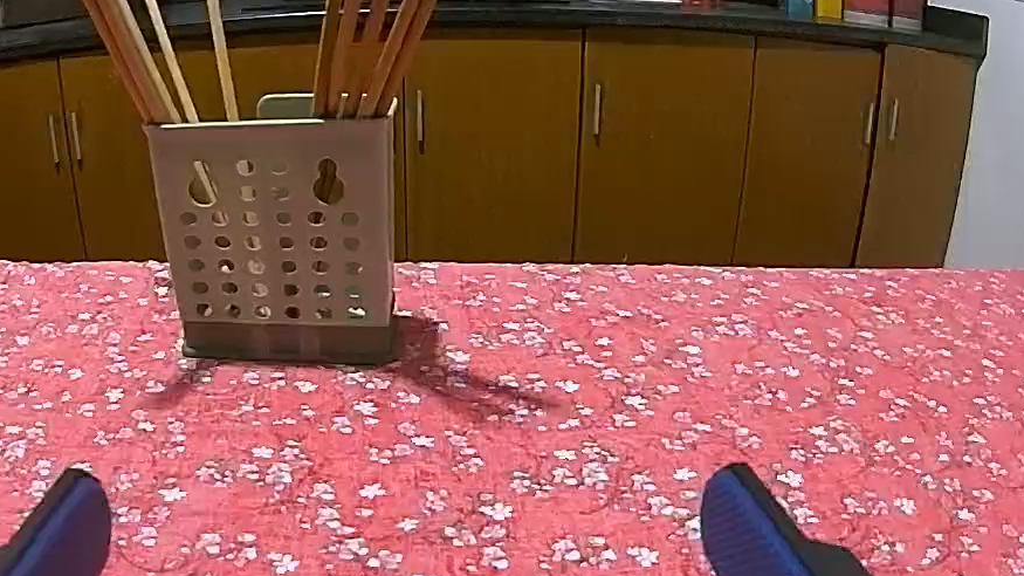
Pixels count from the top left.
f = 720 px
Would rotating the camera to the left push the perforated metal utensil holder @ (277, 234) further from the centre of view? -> no
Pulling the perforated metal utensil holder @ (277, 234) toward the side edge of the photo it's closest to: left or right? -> left
